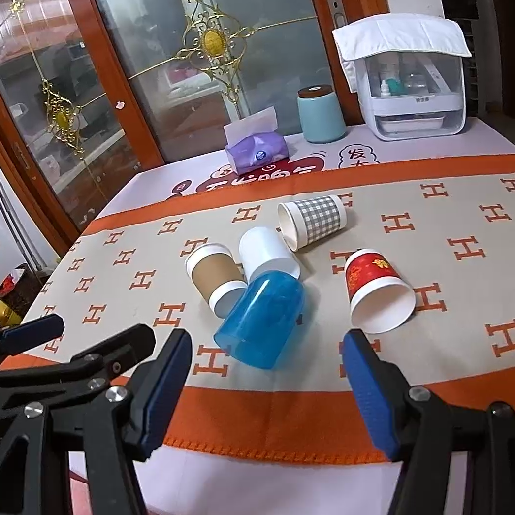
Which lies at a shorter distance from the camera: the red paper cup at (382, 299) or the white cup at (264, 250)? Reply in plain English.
the red paper cup
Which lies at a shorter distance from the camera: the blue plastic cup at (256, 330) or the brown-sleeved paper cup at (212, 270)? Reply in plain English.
the blue plastic cup
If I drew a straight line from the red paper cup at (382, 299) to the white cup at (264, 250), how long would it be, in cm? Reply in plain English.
It comes to 15.7 cm.
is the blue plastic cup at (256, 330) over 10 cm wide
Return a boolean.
False
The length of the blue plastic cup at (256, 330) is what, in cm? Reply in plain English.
Estimated 10.9 cm.
